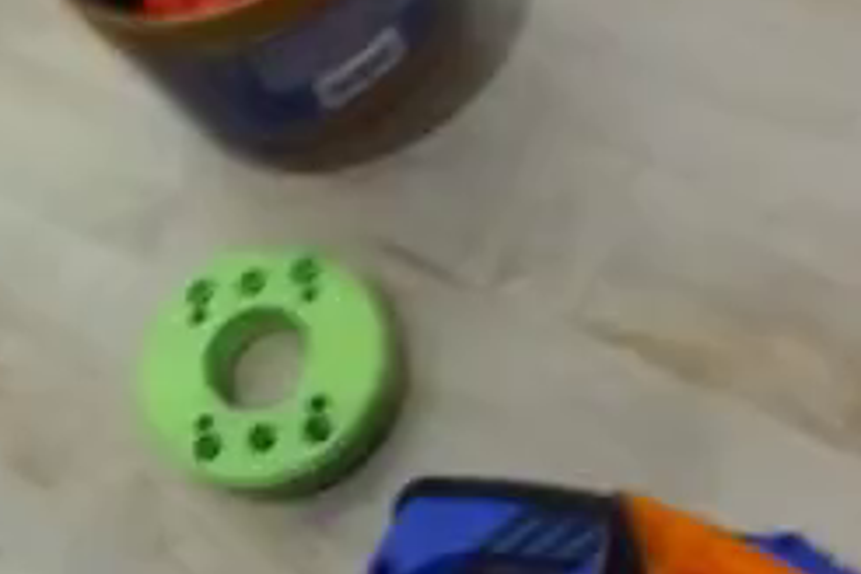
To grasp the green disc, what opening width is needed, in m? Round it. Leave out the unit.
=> 0.09
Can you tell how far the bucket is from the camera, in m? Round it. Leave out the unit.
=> 0.41
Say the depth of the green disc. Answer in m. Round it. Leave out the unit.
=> 0.41
